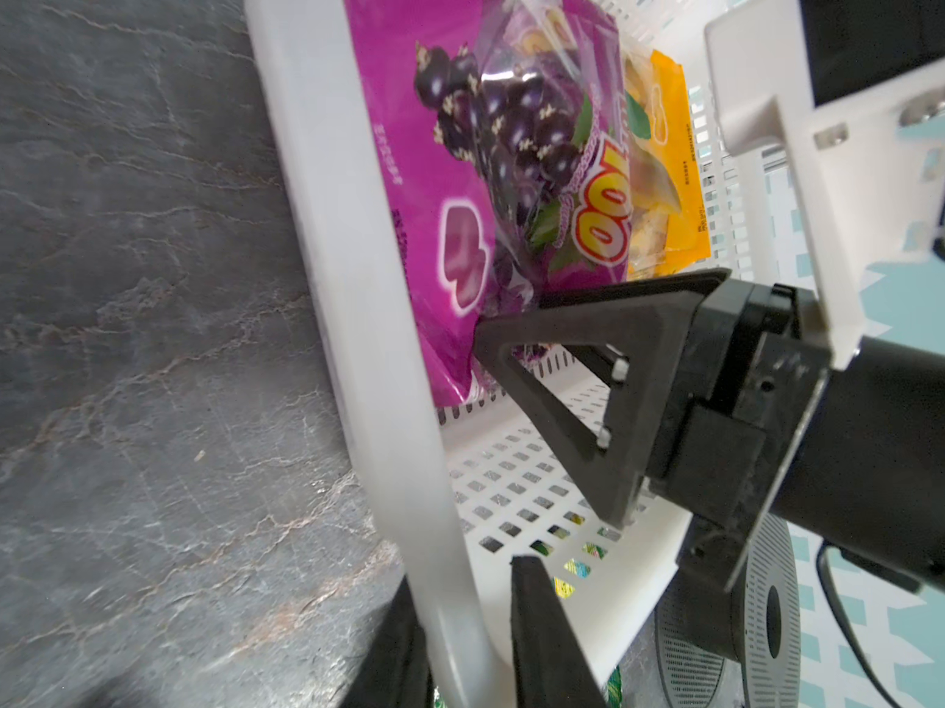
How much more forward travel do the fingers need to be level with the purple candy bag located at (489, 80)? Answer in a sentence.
Along the tool axis, the purple candy bag sits beyond the tool tip by 110 millimeters.

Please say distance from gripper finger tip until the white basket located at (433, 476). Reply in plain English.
Straight-line range from the fingertips to the white basket located at (433, 476): 37 millimeters.

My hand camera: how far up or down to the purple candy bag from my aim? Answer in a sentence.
In the gripper frame, the purple candy bag's up/down displacement from the approach line is 104 millimeters up.

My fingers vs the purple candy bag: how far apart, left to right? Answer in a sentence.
Seen from the wrist camera, the purple candy bag is offset from the fingertips by 7 millimeters right.

